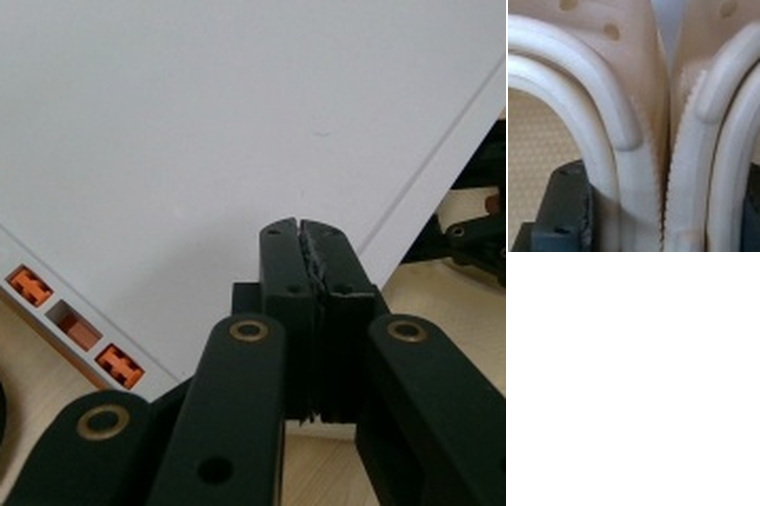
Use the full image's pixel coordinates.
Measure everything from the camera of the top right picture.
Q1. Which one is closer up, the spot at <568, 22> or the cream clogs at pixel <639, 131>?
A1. the cream clogs at pixel <639, 131>

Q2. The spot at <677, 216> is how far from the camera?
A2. around 8.9 cm

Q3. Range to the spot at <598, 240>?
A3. around 9.0 cm

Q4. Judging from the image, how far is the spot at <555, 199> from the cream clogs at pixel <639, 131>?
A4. around 2.0 cm

